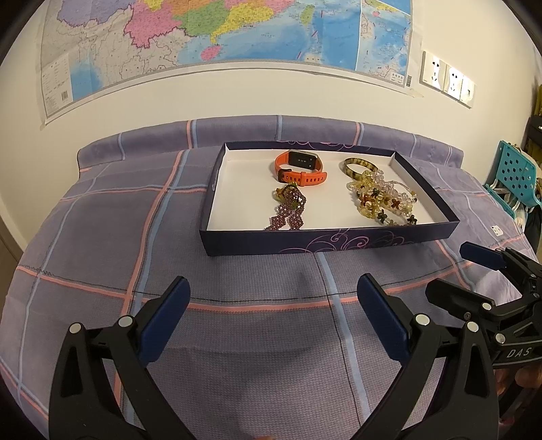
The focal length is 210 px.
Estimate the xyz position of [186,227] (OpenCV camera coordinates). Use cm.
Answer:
(-8.8, 0.9, 20.0)

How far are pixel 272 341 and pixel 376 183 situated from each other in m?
0.227

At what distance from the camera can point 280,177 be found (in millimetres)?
260

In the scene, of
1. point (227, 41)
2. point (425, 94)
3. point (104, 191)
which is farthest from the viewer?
point (425, 94)

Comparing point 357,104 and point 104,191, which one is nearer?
point 104,191

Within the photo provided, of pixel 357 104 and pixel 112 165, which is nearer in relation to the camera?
pixel 112 165

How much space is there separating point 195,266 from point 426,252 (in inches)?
9.49

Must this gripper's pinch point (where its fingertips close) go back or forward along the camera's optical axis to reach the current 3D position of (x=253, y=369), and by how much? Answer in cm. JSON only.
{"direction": "back", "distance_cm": 2.1}

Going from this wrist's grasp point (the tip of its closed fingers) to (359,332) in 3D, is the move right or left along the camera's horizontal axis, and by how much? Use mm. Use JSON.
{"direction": "right", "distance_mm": 66}

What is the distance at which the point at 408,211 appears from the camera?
0.717ft

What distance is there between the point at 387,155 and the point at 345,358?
33.0cm

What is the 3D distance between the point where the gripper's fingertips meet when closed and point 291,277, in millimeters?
42

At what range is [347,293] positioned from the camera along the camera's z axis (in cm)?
15.6

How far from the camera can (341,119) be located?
0.377m

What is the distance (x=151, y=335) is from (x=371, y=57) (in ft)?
1.630

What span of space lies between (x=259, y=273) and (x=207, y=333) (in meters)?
0.065

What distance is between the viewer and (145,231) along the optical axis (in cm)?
19.0

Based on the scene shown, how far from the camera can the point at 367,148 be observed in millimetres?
311

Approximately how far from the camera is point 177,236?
0.191 metres

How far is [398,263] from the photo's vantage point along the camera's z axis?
0.177 metres

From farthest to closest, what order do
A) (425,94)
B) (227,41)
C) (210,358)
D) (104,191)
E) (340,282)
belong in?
(425,94), (227,41), (104,191), (340,282), (210,358)

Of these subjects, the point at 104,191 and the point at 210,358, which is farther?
the point at 104,191

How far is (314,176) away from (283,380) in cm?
21.9

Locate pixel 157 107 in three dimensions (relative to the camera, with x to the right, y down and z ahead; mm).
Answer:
(-226, -219, 321)

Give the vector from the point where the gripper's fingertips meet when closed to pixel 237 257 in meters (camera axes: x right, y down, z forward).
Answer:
(-0.030, 0.000, 0.048)

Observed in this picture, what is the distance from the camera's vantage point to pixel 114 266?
0.155 m

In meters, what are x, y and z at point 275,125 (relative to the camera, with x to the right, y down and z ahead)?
(0.006, -0.173, 0.361)
